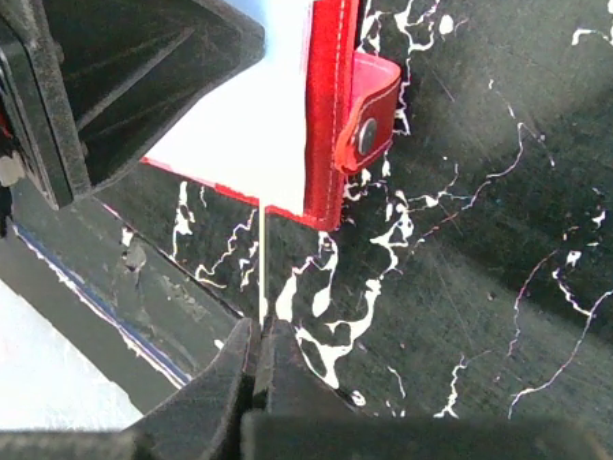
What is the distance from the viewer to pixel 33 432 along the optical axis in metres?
0.032

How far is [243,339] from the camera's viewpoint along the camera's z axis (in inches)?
4.82

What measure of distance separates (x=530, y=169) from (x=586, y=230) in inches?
0.86

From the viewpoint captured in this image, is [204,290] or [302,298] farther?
[204,290]

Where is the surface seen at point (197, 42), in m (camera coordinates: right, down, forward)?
(-0.031, -0.053, 0.170)

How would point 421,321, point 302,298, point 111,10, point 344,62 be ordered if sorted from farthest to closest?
point 302,298, point 421,321, point 344,62, point 111,10

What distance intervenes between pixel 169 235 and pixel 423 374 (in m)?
0.134

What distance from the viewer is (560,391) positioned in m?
0.180

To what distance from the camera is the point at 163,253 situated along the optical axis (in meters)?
0.290

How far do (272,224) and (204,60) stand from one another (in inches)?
3.00

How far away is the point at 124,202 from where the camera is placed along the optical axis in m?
0.291

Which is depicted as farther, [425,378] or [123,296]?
[123,296]

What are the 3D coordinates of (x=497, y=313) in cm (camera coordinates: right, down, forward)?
(6.0, 2.6, 18.5)

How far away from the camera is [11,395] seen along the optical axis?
49.9 centimetres

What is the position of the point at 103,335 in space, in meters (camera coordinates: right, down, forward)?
(-0.123, 0.064, 0.352)

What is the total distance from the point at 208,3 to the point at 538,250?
4.52 inches

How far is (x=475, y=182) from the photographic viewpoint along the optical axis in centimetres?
17.6

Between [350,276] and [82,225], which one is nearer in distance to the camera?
[350,276]

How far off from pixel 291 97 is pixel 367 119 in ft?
0.106

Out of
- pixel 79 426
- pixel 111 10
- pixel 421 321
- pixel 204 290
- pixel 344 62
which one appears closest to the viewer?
pixel 111 10

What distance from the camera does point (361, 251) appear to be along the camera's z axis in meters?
0.210

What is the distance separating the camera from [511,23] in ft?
0.513

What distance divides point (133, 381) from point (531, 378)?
0.242 metres
